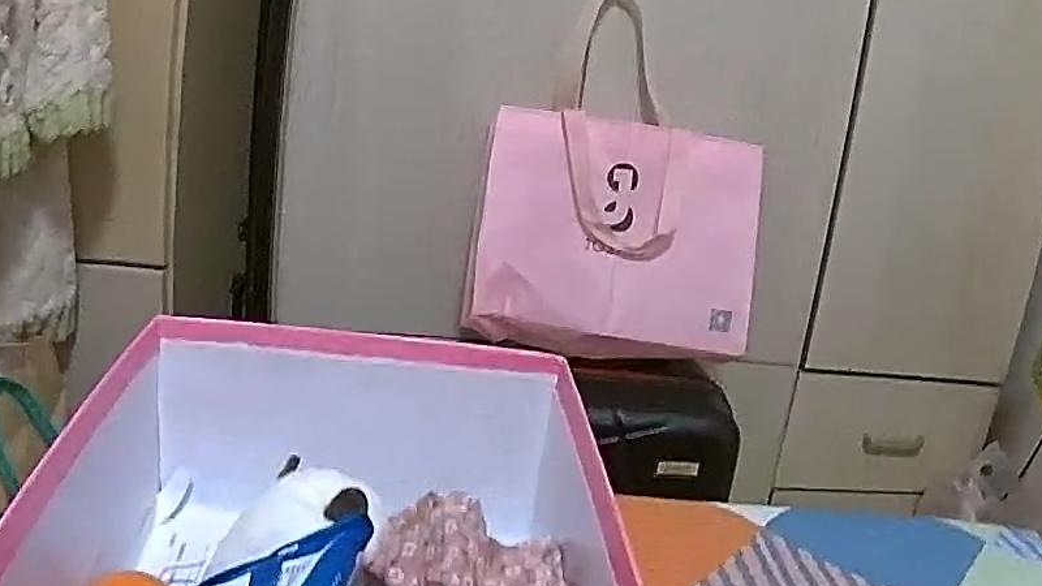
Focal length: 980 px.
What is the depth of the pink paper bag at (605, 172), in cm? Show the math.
Real size ≈ 31.6 cm
Edges: (489, 157), (760, 193)
Apparent size = √((760 − 489)² + (193 − 157)²) = 273 px
Distance = focal length × real size / apparent size = 980 × 31.6 / 273 = 113.4 cm
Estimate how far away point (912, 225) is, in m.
1.273
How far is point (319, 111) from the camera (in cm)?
107.9
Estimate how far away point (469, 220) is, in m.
1.166
